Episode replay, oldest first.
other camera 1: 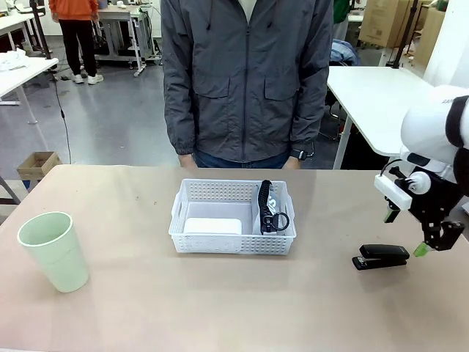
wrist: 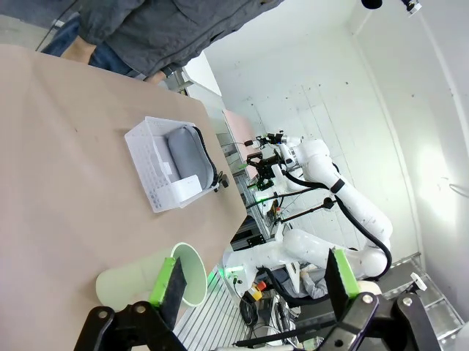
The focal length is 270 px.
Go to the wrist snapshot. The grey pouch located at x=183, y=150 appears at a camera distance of 29 inches.
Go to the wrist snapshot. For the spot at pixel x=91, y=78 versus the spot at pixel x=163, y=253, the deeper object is the spot at pixel x=91, y=78.
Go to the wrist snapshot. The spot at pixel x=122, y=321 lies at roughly 4 inches from the camera.
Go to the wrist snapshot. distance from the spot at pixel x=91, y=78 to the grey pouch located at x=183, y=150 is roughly 13 inches
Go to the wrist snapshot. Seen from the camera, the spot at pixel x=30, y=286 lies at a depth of 10 inches.
